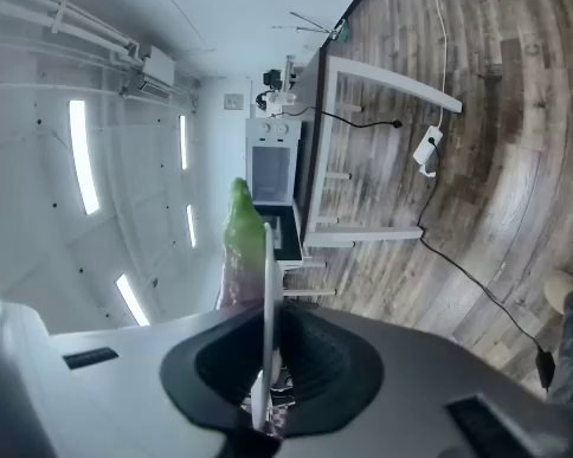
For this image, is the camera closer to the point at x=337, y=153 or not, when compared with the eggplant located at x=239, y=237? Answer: No.
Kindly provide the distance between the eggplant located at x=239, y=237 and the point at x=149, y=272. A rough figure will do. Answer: 4.5 m.
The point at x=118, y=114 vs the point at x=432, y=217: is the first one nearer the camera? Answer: No.
